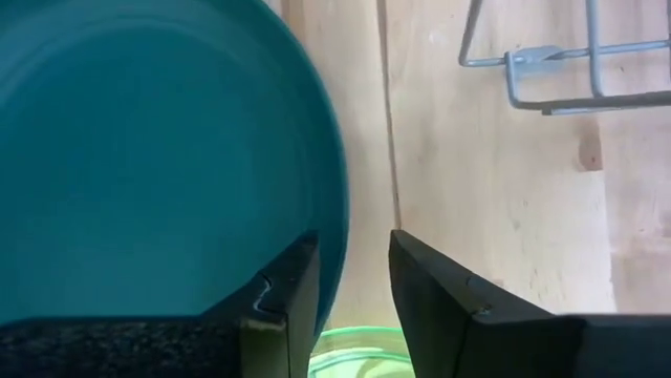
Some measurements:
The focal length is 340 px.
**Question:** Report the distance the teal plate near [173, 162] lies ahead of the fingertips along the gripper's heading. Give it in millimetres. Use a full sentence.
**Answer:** Counting only the direction the gripper points, the teal plate near [173, 162] is ahead of the jaw tips by 45 mm.

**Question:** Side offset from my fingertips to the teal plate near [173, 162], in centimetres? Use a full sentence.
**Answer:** Relative to the jaws, the side-to-side position of the teal plate near [173, 162] is 8.0 cm to the left.

